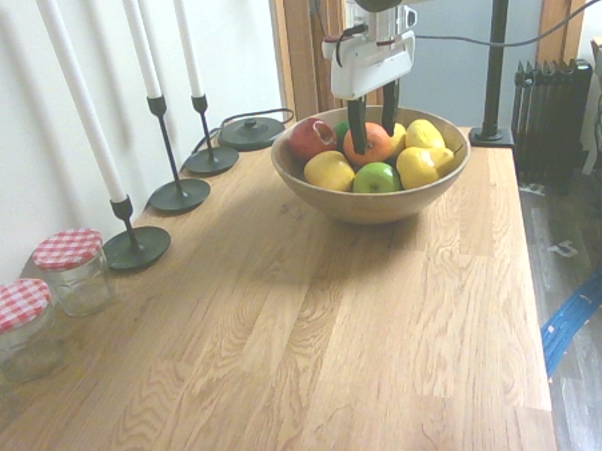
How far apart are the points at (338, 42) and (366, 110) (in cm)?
12.5
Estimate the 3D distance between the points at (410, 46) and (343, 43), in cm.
17.7
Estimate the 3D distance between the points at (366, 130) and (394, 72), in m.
0.105
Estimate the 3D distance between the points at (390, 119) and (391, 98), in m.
0.037
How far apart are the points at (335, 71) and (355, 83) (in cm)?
3.3
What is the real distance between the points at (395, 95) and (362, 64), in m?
0.135
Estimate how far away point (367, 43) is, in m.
0.742
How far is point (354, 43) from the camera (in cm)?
72.6
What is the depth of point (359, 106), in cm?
77.5
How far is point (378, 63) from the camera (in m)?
0.779
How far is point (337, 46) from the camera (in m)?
0.708
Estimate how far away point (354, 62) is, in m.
0.721
